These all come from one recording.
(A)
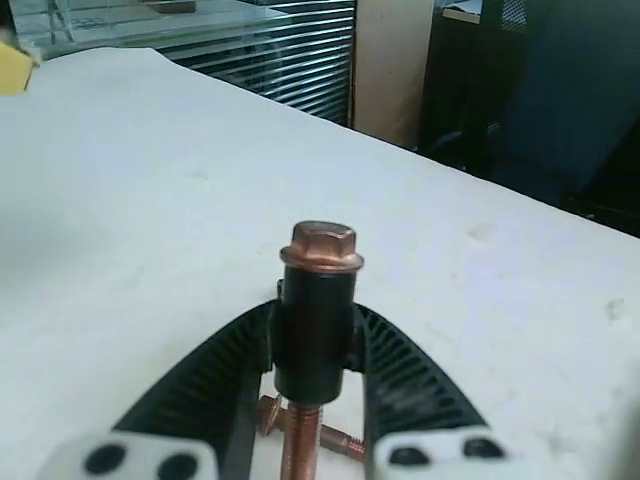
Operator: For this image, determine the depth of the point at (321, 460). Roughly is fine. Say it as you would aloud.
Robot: twenty-one centimetres
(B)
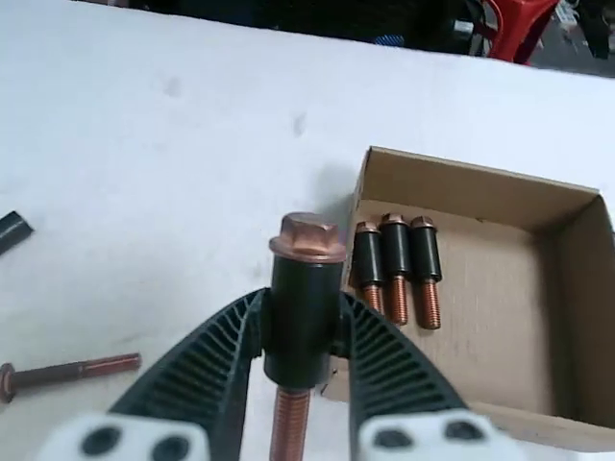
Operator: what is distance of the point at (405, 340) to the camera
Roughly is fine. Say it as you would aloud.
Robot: eleven centimetres
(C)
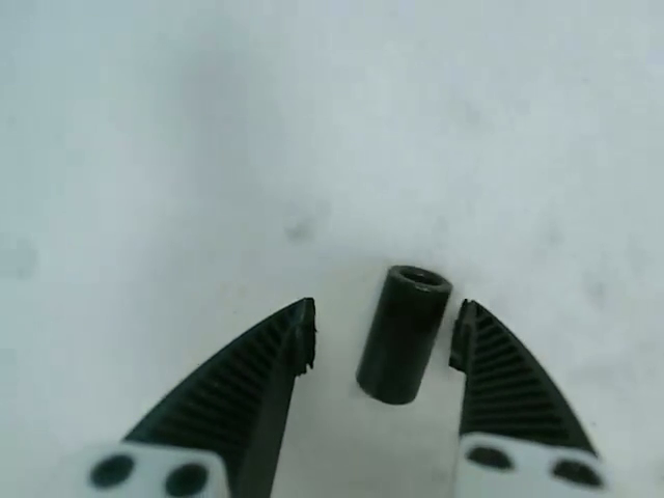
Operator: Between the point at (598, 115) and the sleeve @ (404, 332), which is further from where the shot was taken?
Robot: the sleeve @ (404, 332)
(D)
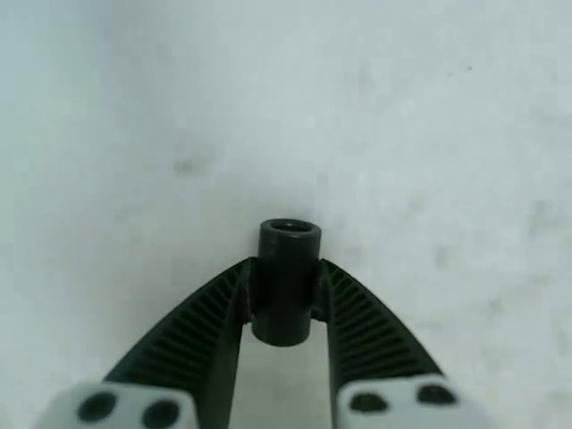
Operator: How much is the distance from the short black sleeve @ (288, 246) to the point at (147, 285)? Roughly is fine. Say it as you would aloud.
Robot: eight centimetres
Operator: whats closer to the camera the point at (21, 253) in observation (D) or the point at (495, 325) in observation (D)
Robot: the point at (495, 325) in observation (D)
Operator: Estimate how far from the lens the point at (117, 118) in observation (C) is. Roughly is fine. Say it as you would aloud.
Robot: nineteen centimetres
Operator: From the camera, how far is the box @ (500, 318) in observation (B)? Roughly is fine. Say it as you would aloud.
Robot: twenty-eight centimetres
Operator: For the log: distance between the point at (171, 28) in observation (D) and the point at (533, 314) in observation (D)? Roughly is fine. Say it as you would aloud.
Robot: sixteen centimetres
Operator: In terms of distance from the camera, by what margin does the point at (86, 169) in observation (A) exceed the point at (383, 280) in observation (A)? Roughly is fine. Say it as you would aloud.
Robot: eight centimetres
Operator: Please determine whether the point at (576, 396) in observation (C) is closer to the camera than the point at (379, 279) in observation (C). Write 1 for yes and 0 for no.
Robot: 1
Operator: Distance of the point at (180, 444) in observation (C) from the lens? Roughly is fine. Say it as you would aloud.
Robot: eight centimetres
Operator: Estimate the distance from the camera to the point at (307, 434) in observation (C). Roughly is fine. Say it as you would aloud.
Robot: seventeen centimetres
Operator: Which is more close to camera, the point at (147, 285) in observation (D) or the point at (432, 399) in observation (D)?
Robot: the point at (432, 399) in observation (D)
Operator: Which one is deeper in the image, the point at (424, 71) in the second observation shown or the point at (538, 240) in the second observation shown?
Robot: the point at (424, 71) in the second observation shown
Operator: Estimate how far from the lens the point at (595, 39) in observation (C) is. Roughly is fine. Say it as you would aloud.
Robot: eleven centimetres
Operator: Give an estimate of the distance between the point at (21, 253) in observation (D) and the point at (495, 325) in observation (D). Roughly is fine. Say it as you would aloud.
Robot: twenty centimetres
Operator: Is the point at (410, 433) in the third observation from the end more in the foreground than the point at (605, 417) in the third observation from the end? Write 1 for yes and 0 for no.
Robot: 1
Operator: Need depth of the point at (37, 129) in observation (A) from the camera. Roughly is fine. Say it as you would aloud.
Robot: forty-five centimetres
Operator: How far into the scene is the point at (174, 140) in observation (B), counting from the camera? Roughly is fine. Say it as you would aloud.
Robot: thirty-four centimetres
